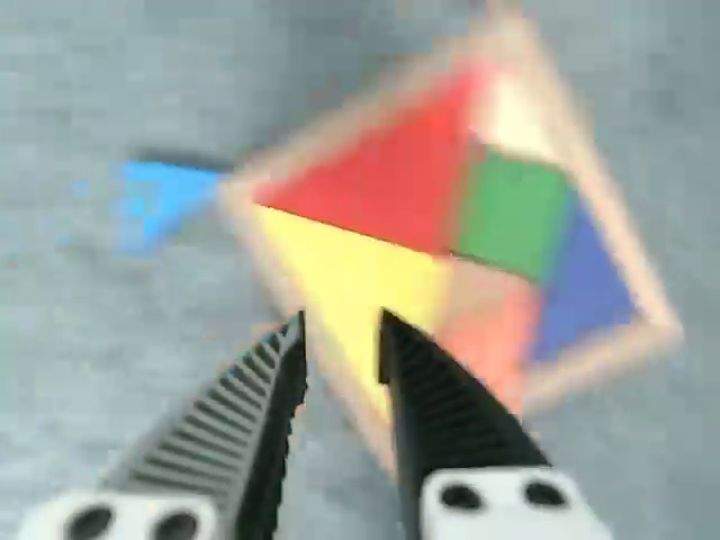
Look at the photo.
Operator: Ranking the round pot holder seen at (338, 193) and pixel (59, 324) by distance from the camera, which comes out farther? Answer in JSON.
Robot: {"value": null}
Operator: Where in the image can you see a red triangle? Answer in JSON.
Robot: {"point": [388, 168]}
